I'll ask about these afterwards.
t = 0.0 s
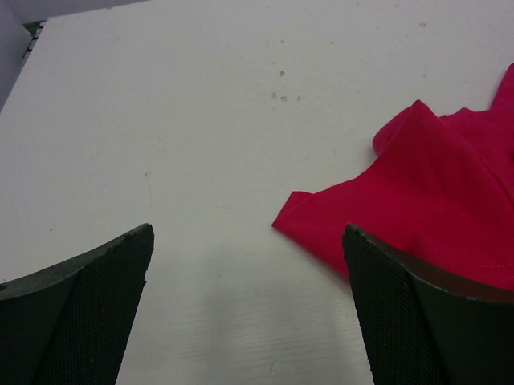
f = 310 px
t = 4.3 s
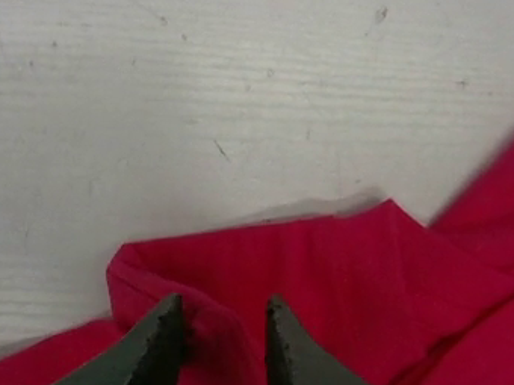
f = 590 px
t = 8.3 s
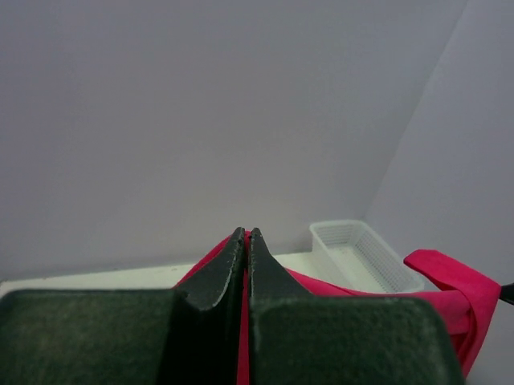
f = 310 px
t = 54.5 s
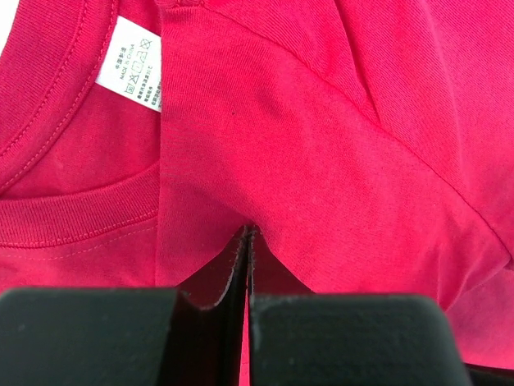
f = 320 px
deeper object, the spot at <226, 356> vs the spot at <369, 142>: spot at <369, 142>
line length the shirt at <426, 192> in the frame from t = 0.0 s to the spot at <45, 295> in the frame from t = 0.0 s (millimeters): 216
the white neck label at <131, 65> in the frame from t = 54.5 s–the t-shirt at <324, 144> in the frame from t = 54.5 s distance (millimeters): 83
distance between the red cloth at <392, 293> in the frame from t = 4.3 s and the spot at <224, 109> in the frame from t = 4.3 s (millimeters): 77
